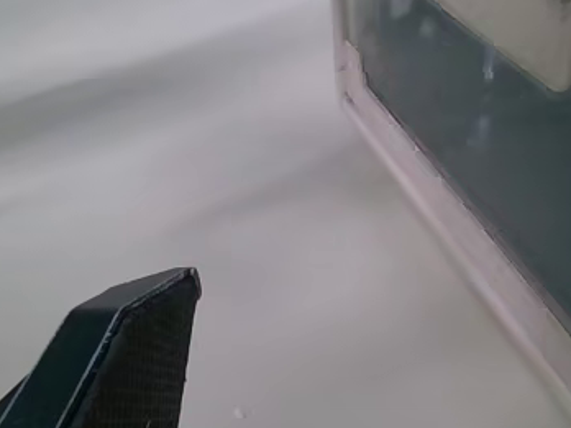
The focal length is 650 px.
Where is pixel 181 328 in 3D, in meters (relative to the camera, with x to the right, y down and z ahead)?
(-0.015, 0.017, 0.093)

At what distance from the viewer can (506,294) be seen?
24.5cm

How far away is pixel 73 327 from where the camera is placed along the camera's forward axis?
0.076m

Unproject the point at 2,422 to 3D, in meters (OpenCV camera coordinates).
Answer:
(-0.028, 0.020, 0.064)

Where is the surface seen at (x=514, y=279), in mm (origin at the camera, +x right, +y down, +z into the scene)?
(88, 25, 243)

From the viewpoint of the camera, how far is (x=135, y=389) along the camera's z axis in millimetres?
75

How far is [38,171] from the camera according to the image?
1.172 ft

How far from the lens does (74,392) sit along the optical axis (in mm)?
65

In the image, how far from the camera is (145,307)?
0.270 feet

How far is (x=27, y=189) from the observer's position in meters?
0.346

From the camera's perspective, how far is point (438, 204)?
0.928 ft

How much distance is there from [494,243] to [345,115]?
136 mm

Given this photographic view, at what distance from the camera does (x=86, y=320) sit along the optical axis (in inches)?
3.05
